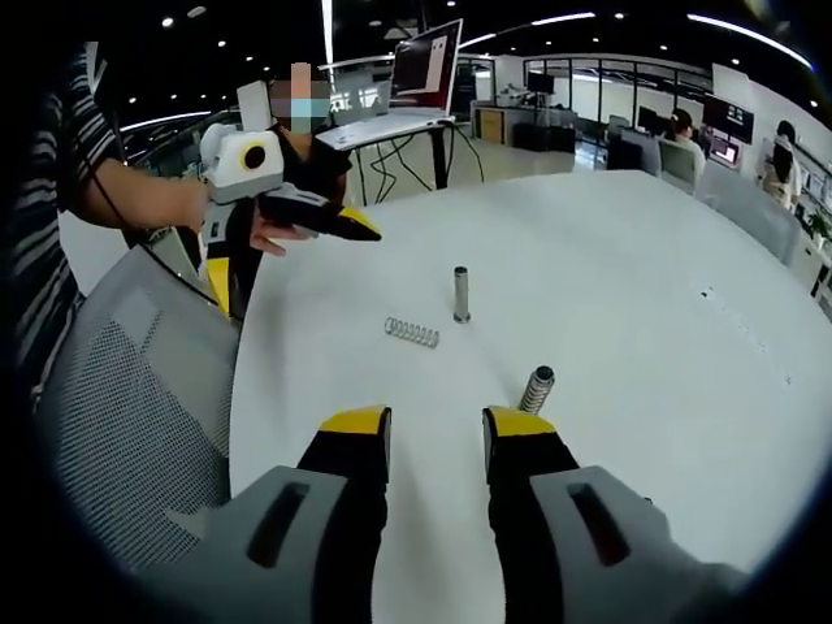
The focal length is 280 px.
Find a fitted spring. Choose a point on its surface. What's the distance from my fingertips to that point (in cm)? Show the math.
Where the fingertips would meet: at (435, 426), depth ≈ 12.5 cm
Fitted spring: at (397, 328), depth ≈ 28.0 cm
Ahead = object depth - fingertip depth = 28.0 - 12.5 = 15.5 cm
Right of the fingertips ≈ -3.5 cm
Down from the fingertips ≈ -3.3 cm
Total distance = sqrt(ahead^2 + right^2 + down^2) = sqrt(15.5^2 + (-3.5)^2 + (-3.3)^2) = 16.2 cm
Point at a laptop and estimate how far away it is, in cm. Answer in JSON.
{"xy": [414, 68], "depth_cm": 52.0}
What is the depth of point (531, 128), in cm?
362.3
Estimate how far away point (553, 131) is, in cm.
356.1
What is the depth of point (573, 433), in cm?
17.4
